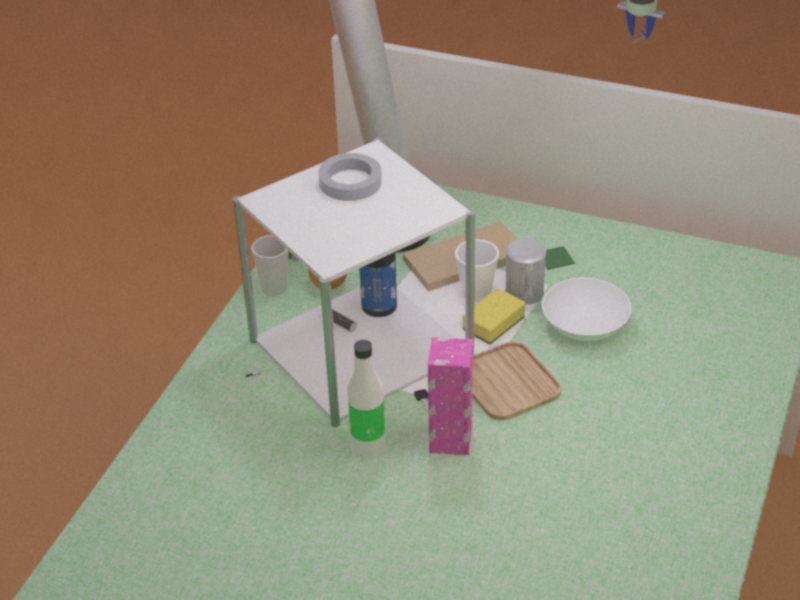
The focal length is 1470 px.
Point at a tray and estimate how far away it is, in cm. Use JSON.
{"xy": [511, 381], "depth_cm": 262.9}
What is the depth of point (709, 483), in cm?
243.4
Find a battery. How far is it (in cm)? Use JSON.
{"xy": [343, 321], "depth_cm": 272.8}
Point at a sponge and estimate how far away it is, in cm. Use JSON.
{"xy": [496, 315], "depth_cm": 271.6}
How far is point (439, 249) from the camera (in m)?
2.898
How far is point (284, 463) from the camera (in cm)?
249.4
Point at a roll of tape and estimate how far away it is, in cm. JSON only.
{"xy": [350, 189], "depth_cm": 249.7}
